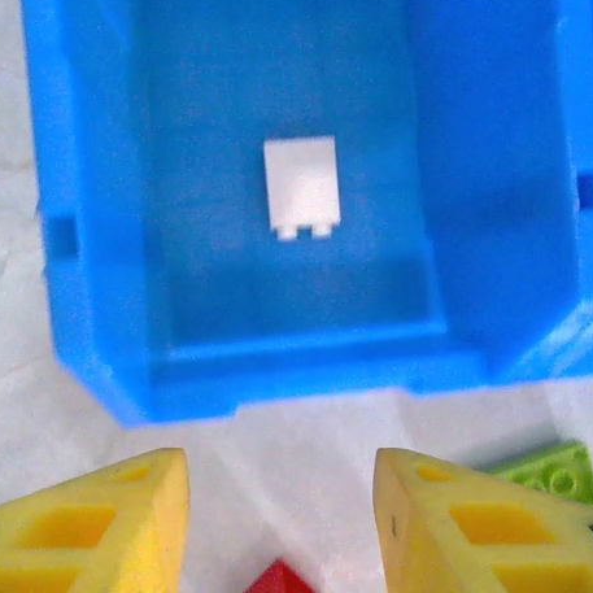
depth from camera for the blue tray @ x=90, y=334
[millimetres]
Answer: Roughly 130 mm.
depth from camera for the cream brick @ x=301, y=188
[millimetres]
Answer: Roughly 226 mm.
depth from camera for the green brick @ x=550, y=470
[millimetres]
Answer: Roughly 244 mm.
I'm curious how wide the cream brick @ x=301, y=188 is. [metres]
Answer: Roughly 0.032 m.
